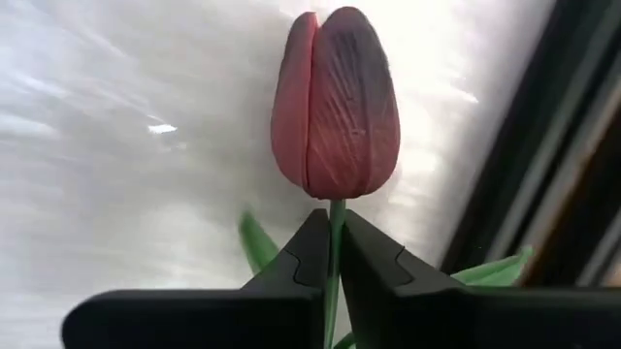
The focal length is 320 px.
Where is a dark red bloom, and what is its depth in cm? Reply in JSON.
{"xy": [335, 116], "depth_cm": 8.0}
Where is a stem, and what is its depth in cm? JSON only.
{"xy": [337, 204], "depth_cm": 9.4}
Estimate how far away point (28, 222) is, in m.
0.103
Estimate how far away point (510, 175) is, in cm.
12.5
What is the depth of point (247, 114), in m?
0.105
